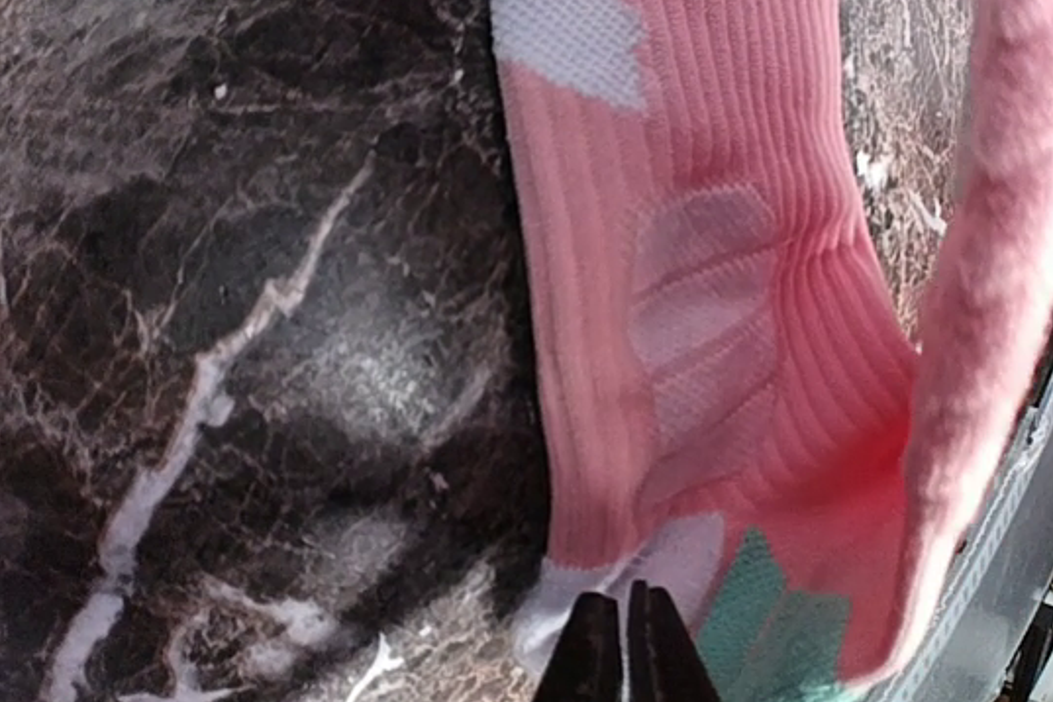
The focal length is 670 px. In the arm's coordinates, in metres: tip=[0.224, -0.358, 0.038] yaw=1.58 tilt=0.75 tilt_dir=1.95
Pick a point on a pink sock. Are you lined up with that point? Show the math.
Pink sock: at (763, 457)
Spot straight below the gripper: (535, 552)
Error right in the picture ≈ 0.045 m
Error up in the picture ≈ 0.009 m
Picture right, in the arm's axes = (cos(yaw), sin(yaw)) = (cos(1.58), sin(1.58)) = (-0.009, 1.000)
Picture up, in the arm's axes = (-sin(yaw), cos(yaw)) = (-1.000, -0.009)
Move = error right · picture right + error up · picture up = 0.045 · (-0.009, 1.000) + 0.009 · (-1.000, -0.009) = (-0.009, 0.045) m
Target = tip + move = (0.224, -0.358) + (-0.009, 0.045) = (0.215, -0.313) m
Length of the move = √((-0.009)² + 0.045²) = 0.046 m
Lined up (within 0.02 m)? 0.046 ≥ 0.02, so no
